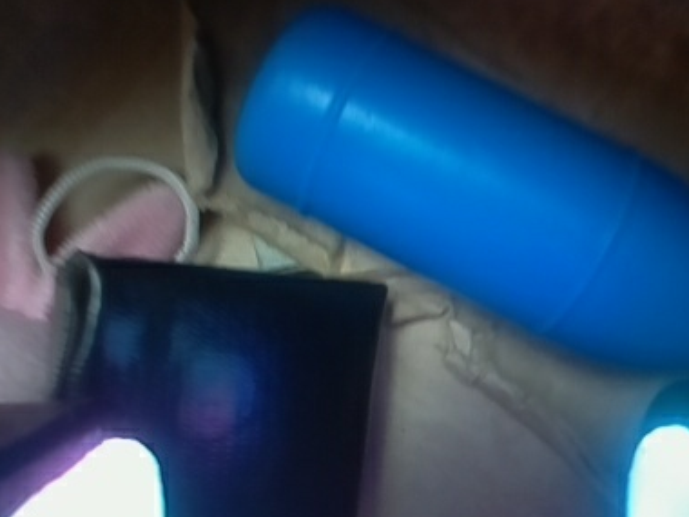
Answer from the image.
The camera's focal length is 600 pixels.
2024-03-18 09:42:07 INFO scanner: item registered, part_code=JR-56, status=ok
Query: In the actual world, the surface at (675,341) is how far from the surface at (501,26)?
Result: 6.4 cm.
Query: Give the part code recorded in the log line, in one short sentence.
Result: The part code is JR-56.
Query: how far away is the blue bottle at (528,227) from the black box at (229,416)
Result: 4.8 cm.
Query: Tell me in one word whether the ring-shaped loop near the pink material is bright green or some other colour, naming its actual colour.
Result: White
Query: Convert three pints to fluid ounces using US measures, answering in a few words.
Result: 48 US fluid ounces
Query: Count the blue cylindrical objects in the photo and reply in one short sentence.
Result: There is one blue cylindrical object.
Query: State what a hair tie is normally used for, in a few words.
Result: Holding hair back
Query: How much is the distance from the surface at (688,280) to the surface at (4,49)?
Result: 12.5 cm.
